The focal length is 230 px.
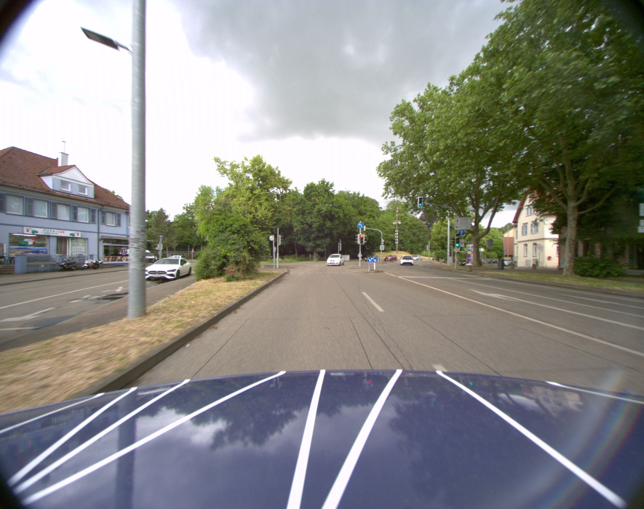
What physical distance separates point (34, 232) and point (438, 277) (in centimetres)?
3474

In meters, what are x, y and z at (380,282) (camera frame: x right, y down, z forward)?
(3.18, 1.40, 12.51)

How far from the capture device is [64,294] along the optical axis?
33.1ft

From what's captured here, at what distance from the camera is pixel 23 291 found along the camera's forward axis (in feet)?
35.3

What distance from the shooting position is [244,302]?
7.46 m

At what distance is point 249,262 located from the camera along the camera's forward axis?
1370 cm

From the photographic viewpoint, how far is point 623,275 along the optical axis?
14344mm

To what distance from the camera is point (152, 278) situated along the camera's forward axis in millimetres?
13951

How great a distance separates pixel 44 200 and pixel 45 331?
26433 mm

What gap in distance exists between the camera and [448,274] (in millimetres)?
18684

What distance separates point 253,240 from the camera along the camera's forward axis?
13046 mm

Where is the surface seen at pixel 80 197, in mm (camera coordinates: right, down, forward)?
(-25914, -6315, 24133)

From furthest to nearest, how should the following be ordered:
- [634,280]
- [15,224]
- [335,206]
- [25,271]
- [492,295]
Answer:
[335,206]
[15,224]
[25,271]
[634,280]
[492,295]

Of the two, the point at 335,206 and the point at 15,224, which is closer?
the point at 15,224

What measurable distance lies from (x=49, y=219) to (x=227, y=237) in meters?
23.7

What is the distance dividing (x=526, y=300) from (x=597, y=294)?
210 inches

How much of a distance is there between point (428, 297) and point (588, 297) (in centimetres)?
661

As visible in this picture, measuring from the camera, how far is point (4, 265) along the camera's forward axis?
18.2 meters

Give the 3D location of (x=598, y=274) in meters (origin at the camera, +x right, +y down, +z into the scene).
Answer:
(17.78, 1.14, 14.63)

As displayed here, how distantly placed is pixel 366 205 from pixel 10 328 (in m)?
58.1

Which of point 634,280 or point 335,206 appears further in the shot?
point 335,206

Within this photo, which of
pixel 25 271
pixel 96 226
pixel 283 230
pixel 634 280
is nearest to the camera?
pixel 634 280
